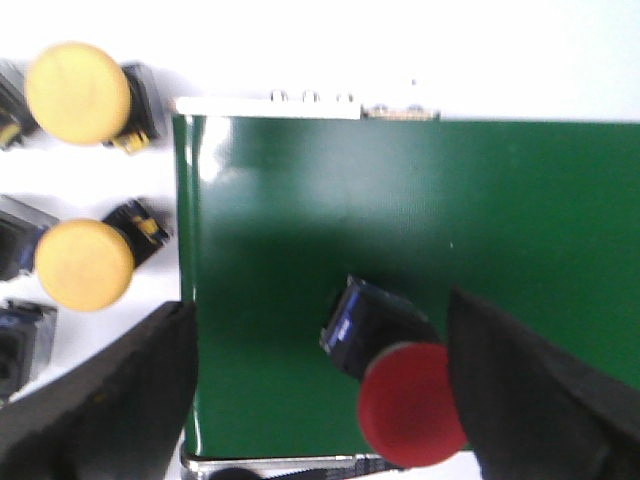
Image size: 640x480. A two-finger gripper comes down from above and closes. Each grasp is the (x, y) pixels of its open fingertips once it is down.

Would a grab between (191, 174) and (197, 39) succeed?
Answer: No

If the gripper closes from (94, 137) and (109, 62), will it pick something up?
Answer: No

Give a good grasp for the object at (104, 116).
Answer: [[93, 169], [110, 28]]

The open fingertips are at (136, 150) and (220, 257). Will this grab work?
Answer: No

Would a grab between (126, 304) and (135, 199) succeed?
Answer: Yes

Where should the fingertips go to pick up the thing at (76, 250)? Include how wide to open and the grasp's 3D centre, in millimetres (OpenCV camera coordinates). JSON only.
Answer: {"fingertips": [[66, 194], [148, 303]], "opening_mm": 62, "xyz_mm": [-99, 15, 231]}

